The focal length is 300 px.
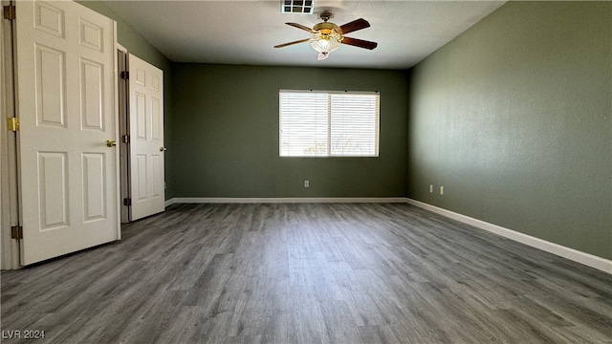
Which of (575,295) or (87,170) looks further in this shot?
(87,170)

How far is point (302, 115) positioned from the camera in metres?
5.82

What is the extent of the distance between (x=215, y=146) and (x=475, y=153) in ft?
14.2

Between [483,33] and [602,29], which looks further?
[483,33]

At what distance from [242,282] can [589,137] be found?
117 inches

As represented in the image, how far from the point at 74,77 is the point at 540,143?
169 inches

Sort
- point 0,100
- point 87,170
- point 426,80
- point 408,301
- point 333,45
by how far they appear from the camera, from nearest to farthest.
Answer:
point 408,301
point 0,100
point 87,170
point 333,45
point 426,80

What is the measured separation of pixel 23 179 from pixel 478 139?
4.61 meters

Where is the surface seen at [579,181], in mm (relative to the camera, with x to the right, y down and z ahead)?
(2307, 77, 2525)

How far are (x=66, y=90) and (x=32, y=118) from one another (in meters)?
0.36

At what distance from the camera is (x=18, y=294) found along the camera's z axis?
1824mm

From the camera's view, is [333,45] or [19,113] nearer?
[19,113]

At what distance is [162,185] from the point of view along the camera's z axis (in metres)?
4.68

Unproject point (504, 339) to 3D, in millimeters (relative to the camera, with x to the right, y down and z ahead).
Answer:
(913, 772, 1379)

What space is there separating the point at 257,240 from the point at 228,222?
3.43ft

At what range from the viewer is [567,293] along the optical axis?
187 centimetres

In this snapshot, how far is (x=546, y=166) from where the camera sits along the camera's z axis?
112 inches

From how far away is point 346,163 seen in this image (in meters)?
5.92

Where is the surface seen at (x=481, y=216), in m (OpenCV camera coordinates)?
(2.17, 0.55, 3.71)

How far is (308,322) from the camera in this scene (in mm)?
1524

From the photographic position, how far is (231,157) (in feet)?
18.7

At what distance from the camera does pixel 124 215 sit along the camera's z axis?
388 cm

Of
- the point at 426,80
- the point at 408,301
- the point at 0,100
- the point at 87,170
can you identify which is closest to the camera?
the point at 408,301
